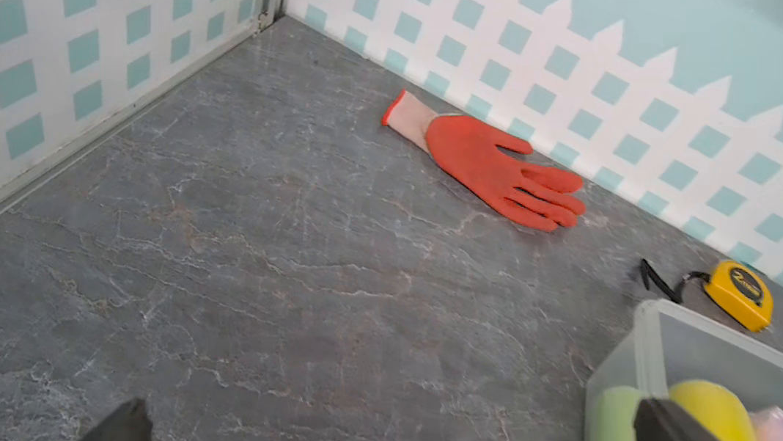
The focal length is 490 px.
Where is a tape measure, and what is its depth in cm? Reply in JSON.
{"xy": [735, 288], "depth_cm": 48.7}
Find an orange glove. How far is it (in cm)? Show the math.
Position in the image: (525, 190)
Opposite edges: (395, 100), (576, 219)
Apparent size = √((576 − 395)² + (219 − 100)²) = 217 px
Actual size ≈ 21.8 cm
Depth = focal length × actual size ÷ apparent size = 490 × 21.8 ÷ 217 = 49.2 cm
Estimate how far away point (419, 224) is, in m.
0.440
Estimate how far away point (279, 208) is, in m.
0.403
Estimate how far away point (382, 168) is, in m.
0.473
